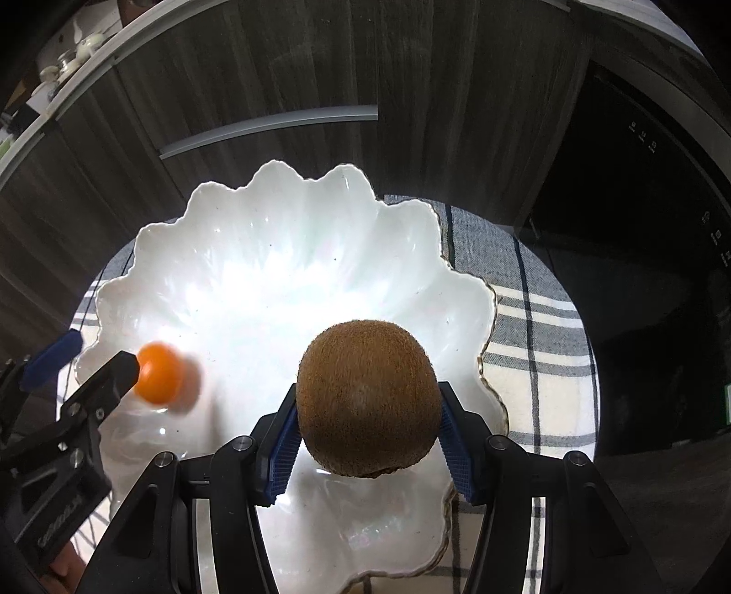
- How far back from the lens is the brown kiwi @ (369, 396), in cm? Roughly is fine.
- 9 cm.
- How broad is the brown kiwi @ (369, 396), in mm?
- 52 mm.
